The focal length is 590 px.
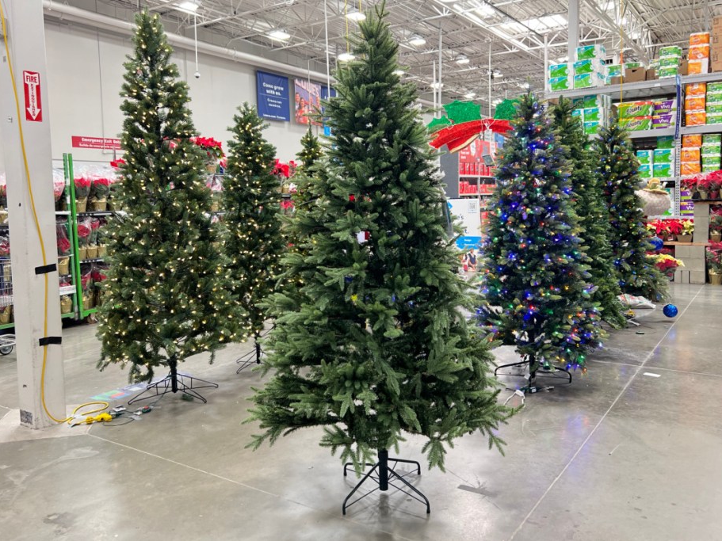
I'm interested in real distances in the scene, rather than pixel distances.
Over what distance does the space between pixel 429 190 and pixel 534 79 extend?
25.0 m

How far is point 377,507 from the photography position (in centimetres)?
300

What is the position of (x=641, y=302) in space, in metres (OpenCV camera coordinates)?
(3.66, 0.41, 7.82)

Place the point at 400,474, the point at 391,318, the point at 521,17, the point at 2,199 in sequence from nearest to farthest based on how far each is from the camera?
the point at 391,318
the point at 400,474
the point at 2,199
the point at 521,17

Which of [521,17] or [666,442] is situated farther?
[521,17]

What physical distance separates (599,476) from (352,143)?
225cm

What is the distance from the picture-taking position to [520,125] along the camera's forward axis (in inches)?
190

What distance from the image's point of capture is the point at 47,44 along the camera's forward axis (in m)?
12.4

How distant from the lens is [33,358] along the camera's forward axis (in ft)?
13.4

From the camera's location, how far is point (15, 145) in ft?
13.0

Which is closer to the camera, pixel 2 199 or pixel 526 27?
pixel 2 199

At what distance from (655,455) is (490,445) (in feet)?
4.20

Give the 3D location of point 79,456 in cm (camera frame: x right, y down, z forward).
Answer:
(-177, 117, 371)

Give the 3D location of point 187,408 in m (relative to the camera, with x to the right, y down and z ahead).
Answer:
(-1.35, 1.07, 4.60)

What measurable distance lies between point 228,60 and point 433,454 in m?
16.2

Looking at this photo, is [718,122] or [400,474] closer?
[400,474]

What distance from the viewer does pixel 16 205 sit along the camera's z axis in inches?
158

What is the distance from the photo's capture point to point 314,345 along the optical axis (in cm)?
281

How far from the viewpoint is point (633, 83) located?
10.1 metres

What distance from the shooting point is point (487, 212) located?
5.12 m

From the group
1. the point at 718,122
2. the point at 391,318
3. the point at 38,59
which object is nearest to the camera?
the point at 391,318

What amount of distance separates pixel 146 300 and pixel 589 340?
11.6ft

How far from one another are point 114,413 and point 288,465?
169 centimetres
